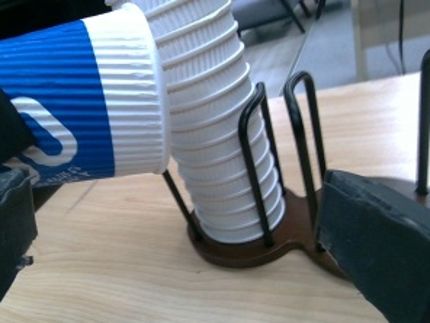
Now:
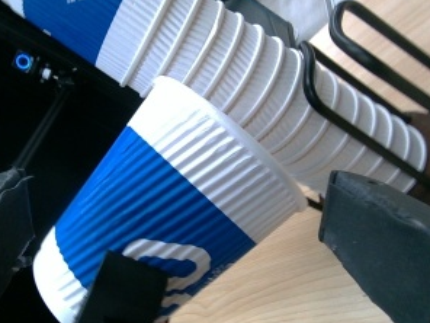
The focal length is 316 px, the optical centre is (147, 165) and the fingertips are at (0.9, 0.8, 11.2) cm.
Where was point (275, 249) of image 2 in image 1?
[131, 235]
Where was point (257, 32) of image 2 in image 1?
[239, 47]
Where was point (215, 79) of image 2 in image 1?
[181, 57]
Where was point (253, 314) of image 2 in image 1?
[79, 277]
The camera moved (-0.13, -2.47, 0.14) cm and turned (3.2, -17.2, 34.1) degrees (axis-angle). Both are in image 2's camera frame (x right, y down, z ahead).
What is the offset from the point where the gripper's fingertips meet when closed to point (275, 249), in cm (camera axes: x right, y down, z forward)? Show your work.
In image 1: (131, 235)
Lens distortion: small
With the camera's turn undone = (131, 235) rotated by (-3.2, 17.2, -34.1) degrees = (273, 225)
Parallax in y = 225 - 249 = -24 px
Pixels from centre = 225 - 165 = 60 px
Depth = (focal length * move down - pixels from centre * move ahead) / parallax = (316 * (-2.47) - 60 * 0.14) / (-24) = (-780.52 - 8.4) / (-24) = -788.92 / (-24) = 32.9 cm
Right of the camera = (x - centre x) * depth / focal length = (275 - 147) * 32.9 / 316 = 13.3 cm
Down from the camera = (y - centre y) * depth / focal length = (249 - 165) * 32.9 / 316 = 8.7 cm
From the fingertips = (right, down, depth) - fingertips = (13.3, 8.7, 32.9) - (0.9, 0.8, 11.2) = (12.4, 7.9, 21.7) cm
Between the fingers? no
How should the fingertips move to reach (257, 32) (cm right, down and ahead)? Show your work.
In image 1: (239, 47)
Lens distortion: small
With the camera's turn undone = (239, 47) rotated by (-3.2, 17.2, -34.1) degrees = (256, -7)
Parallax in y = -7 - 32 = -39 px
Pixels from centre = -7 - 165 = -172 px
Depth = (focal length * move down - pixels from centre * move ahead) / parallax = (316 * (-2.47) - (-172) * 0.14) / (-39) = (-780.52 - (-24.08)) / (-39) = -756.44 / (-39) = 19.4 cm
Right of the camera = (x - centre x) * depth / focal length = (257 - 147) * 19.4 / 316 = 6.8 cm
Down from the camera = (y - centre y) * depth / focal length = (32 - 165) * 19.4 / 316 = -8.2 cm
From the fingertips = (right, down, depth) - fingertips = (6.8, -8.2, 19.4) - (0.9, 0.8, 11.2) = (5.9, -9.0, 8.2) cm
Between the fingers? no
